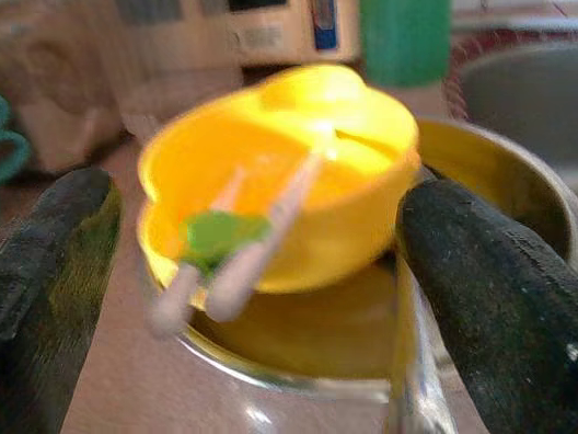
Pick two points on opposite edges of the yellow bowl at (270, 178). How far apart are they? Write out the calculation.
Actual size ≈ 10.2 cm
Edge pixels: (140, 178), (413, 178)
Apparent size = 413 - 140 = 273 px
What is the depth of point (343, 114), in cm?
21.2
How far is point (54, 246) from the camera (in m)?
0.07
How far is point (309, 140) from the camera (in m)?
0.22
